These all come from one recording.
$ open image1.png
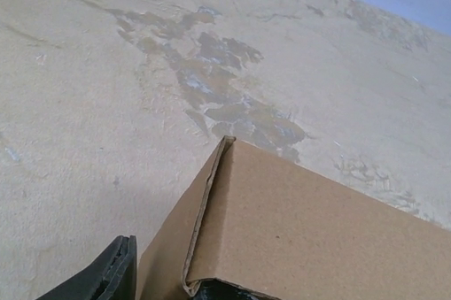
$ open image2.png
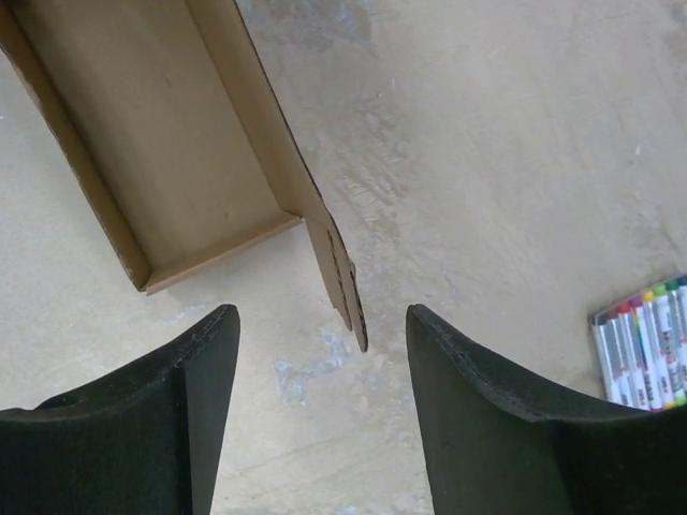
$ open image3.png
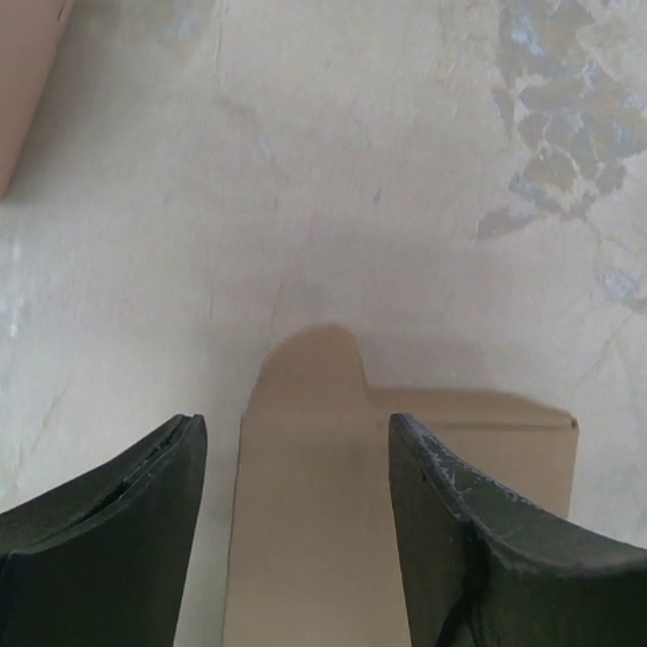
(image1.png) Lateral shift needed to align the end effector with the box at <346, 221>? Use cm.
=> right by 6.0
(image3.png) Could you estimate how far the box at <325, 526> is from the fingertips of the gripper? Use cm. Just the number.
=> 7.1
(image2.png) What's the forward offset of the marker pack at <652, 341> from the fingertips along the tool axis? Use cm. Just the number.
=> 10.2
